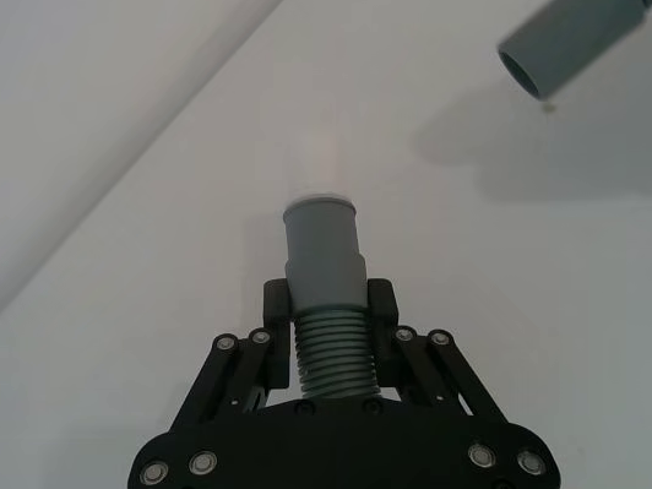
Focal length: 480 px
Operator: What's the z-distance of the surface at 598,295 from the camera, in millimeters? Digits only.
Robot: 184
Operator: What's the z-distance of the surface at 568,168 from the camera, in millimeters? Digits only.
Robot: 212
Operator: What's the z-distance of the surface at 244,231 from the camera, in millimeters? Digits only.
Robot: 218
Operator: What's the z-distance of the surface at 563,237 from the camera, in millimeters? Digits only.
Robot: 197
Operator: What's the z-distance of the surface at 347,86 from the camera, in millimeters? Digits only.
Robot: 250
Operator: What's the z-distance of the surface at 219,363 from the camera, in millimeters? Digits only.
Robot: 143
